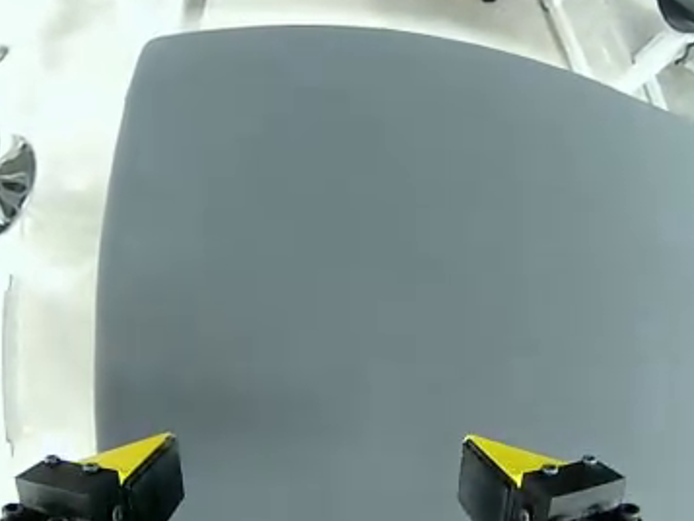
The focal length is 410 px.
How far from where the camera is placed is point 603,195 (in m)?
0.332

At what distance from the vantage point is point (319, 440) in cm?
25.5

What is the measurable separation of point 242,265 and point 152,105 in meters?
0.159

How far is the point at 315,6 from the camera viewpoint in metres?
1.283

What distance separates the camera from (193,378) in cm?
25.3

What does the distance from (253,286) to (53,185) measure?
1184 mm

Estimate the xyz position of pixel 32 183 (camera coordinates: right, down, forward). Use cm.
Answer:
(-102.2, -28.4, 104.8)

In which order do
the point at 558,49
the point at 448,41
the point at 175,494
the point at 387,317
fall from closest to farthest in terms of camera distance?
1. the point at 175,494
2. the point at 387,317
3. the point at 448,41
4. the point at 558,49

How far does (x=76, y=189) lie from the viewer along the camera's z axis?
105.1cm

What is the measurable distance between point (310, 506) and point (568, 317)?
0.806 feet

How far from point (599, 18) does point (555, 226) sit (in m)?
2.114

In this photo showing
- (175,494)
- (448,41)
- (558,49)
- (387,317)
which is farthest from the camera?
(558,49)

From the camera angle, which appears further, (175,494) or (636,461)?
(636,461)

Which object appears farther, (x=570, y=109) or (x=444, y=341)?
(x=570, y=109)

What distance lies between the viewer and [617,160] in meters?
0.346

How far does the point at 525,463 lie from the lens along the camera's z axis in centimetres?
8.6

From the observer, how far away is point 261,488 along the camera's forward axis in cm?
24.2

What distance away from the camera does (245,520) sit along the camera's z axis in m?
0.235

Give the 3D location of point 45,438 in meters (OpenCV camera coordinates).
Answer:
(-0.861, 0.492, 0.863)

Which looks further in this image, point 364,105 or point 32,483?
point 364,105

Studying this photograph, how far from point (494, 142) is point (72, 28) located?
1.730 metres

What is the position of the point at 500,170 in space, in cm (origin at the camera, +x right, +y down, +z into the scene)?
(12.7, -7.6, 31.9)

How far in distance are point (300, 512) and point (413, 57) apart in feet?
1.237
